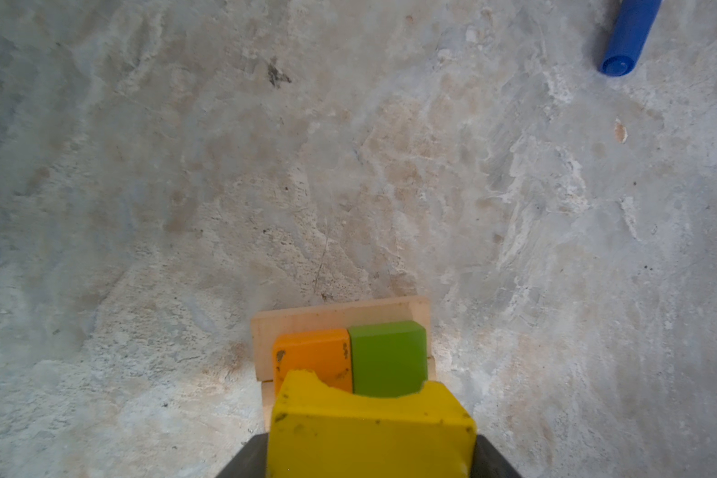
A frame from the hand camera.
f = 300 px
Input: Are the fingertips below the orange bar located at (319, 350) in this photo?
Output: Yes.
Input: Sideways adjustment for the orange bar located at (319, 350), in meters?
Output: Left by 0.016 meters.
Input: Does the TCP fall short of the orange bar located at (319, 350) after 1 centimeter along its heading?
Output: Yes.
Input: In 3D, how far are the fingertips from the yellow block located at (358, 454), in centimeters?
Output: 1.2 centimeters.
